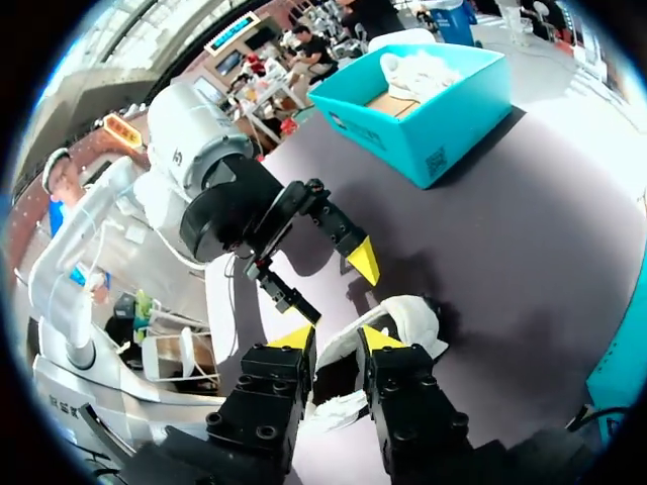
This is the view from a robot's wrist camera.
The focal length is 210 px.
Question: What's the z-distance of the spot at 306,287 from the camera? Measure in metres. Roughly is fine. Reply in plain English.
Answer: The spot at 306,287 appears at a camera distance of 0.38 metres.

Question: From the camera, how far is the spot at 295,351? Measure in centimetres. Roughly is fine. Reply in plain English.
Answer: In camera coordinates, the spot at 295,351 has a depth of 8 centimetres.

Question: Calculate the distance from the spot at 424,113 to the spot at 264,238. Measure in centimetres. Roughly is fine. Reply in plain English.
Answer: The spot at 424,113 and the spot at 264,238 sit about 24 centimetres from each other.

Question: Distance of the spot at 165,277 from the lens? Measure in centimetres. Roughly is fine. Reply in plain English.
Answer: The depth of the spot at 165,277 is 71 centimetres.

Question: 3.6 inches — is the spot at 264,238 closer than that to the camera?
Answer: no

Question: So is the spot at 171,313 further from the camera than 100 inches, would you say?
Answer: no

